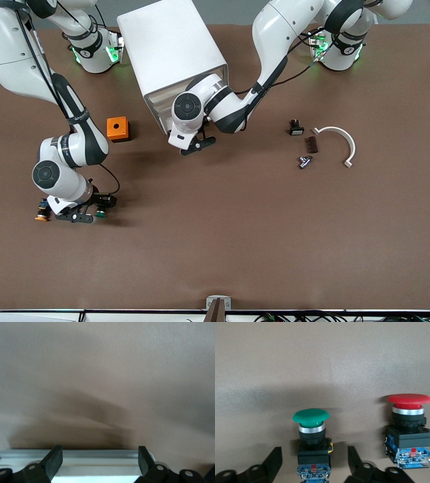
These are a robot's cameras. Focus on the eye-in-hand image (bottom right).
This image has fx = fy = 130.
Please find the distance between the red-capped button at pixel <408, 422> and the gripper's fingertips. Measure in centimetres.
11.0

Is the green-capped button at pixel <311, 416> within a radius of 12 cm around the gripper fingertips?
yep

